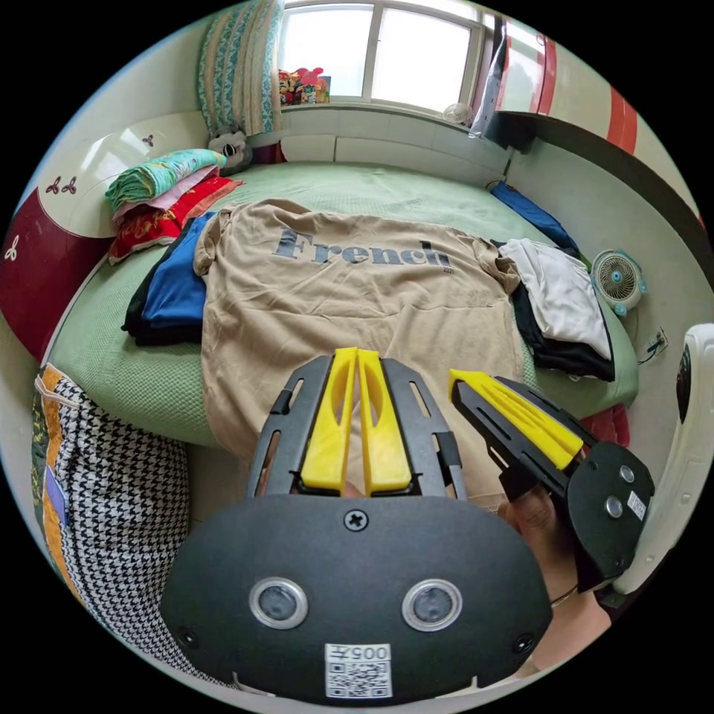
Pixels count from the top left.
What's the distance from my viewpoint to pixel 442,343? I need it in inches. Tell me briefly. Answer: The camera's distance to pixel 442,343 comes out to 11.7 inches.
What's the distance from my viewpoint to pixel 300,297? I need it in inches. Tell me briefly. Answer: The camera's distance to pixel 300,297 comes out to 12.5 inches.
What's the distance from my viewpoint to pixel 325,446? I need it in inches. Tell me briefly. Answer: The camera's distance to pixel 325,446 comes out to 2.8 inches.
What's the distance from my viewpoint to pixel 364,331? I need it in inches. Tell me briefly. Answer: The camera's distance to pixel 364,331 comes out to 11.8 inches.
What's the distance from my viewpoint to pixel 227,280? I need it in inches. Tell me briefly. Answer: The camera's distance to pixel 227,280 comes out to 10.7 inches.
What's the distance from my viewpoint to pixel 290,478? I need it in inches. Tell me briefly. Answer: The camera's distance to pixel 290,478 comes out to 2.4 inches.
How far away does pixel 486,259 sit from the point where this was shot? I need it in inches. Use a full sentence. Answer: In this image, the depth of pixel 486,259 is roughly 15.3 inches.
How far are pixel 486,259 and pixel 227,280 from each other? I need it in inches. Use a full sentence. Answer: The actual distance between pixel 486,259 and pixel 227,280 is close to 20.4 inches.
